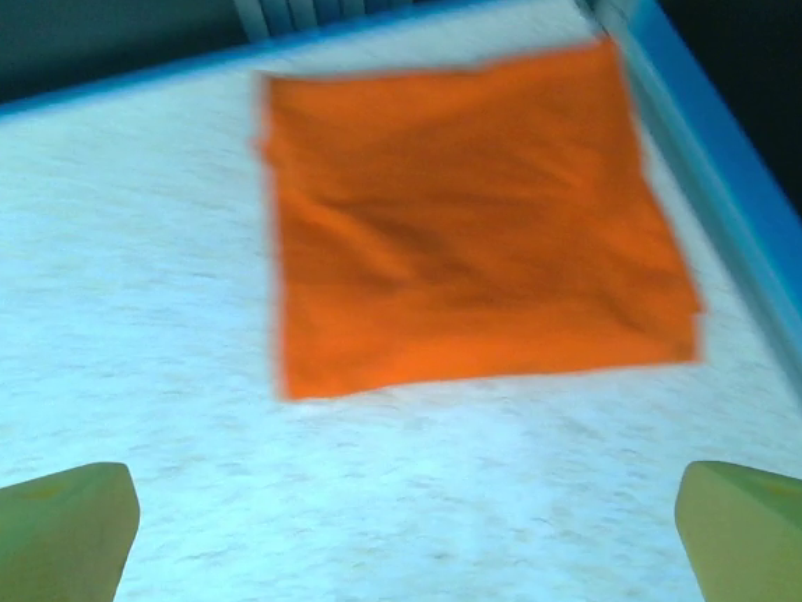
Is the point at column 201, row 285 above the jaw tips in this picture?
yes
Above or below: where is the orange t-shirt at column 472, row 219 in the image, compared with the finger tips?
above
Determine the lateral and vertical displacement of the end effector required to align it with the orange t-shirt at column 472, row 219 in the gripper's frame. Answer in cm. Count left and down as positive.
-4.0, 3.1
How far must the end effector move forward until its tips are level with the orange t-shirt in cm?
22.8
